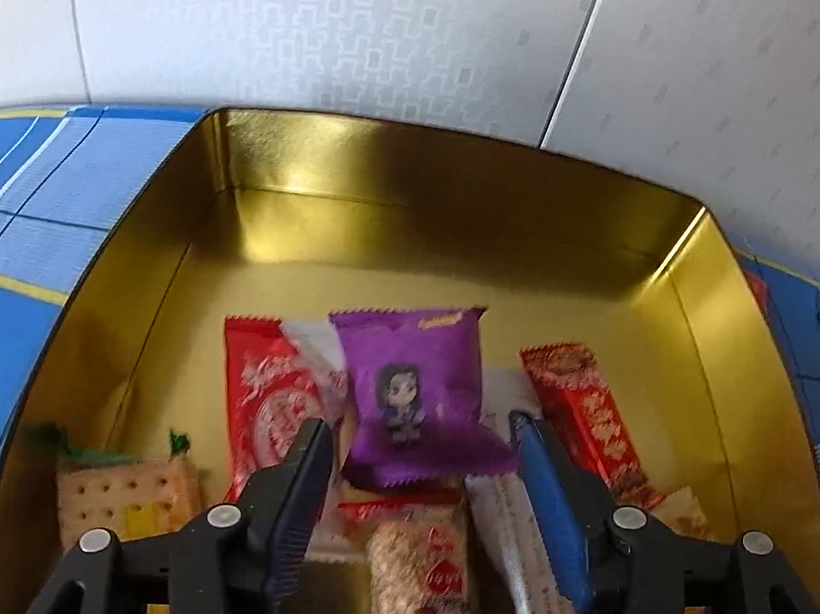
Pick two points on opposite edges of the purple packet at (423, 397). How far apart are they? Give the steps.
Actual size ≈ 5.7 cm
Edge pixels: (416, 310), (430, 479)
Size in pixels = sqrt((430 - 416)^2 + (479 - 310)^2) = 170 px
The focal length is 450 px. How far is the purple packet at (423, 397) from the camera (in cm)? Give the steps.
Distance from the camera = focal length * actual size / size in pixels = 450 * 5.7 / 170 = 15.1 cm
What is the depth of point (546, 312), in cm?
21.8
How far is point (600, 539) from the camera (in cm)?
6.9
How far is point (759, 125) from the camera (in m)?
0.269
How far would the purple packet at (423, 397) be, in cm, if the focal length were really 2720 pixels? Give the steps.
Distance from the camera = focal length * actual size / size in pixels = 2720 * 5.7 / 170 = 91.2 cm
